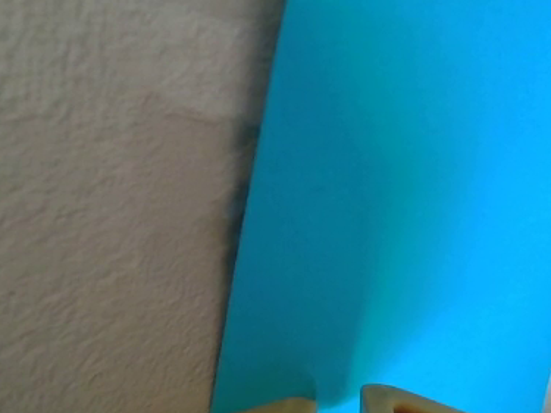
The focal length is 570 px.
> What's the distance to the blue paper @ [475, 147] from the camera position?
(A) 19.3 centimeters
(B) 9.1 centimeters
(B)
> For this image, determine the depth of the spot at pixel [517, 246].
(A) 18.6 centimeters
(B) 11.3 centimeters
(B)
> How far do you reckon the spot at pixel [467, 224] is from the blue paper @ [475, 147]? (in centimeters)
1.6 centimeters
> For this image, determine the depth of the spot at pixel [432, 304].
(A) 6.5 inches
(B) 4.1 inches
(B)
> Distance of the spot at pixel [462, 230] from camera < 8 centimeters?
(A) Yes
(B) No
(B)
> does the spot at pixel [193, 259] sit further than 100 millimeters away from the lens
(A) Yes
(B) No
(B)
